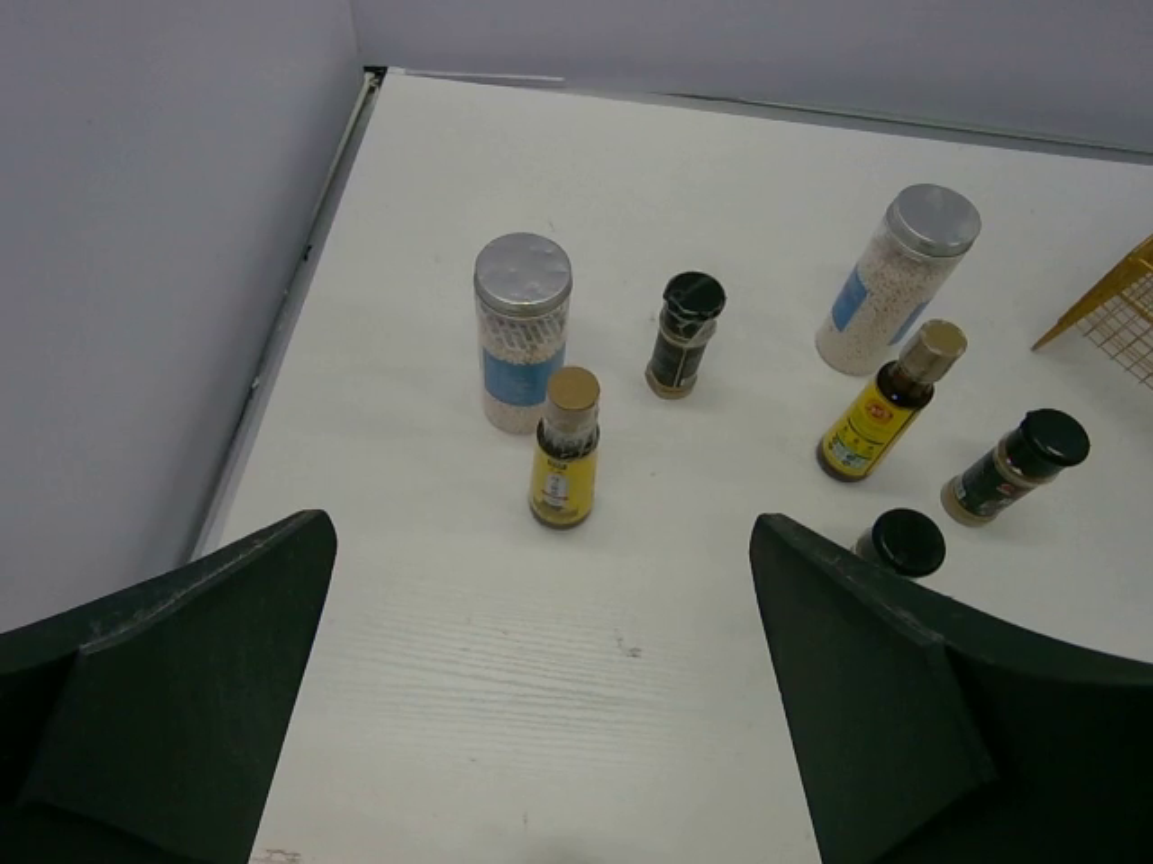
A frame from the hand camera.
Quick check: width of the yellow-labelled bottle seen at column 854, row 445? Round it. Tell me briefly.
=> Just about 3 cm.
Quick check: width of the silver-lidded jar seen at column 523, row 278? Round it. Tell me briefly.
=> Just about 5 cm.
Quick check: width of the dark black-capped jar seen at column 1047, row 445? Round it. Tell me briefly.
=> Just about 4 cm.
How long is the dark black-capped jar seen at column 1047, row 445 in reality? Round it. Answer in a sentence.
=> I'd put the dark black-capped jar seen at column 1047, row 445 at 11 cm.
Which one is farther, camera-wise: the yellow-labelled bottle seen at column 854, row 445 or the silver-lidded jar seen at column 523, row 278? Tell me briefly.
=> The yellow-labelled bottle, I'd say.
